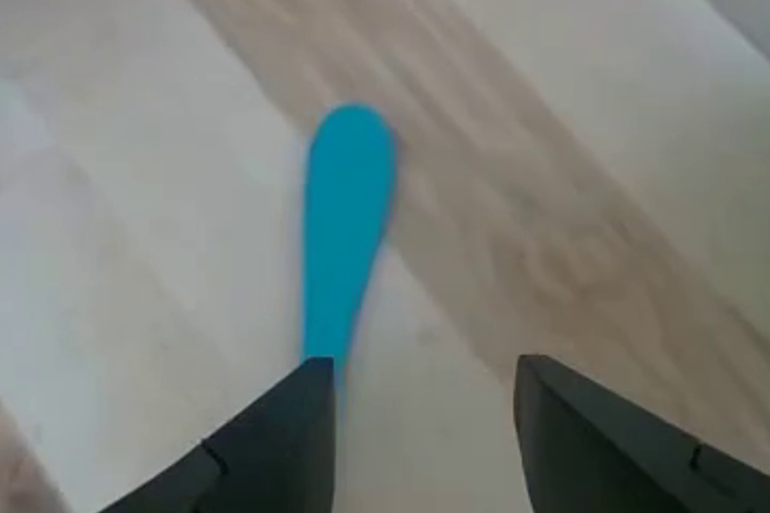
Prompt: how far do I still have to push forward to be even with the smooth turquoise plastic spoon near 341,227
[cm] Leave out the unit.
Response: 4.8

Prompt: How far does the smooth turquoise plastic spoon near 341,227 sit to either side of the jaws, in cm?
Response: 1.7 to the left

